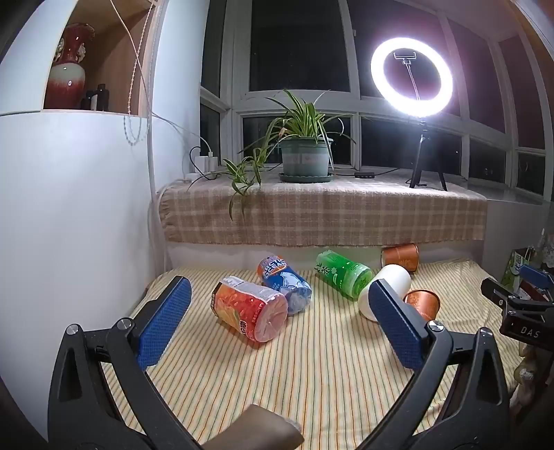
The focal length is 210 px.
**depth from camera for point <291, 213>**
46.2 cm

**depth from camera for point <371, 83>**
100.1 cm

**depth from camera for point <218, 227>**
48.4 cm

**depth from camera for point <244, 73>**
102.1 cm

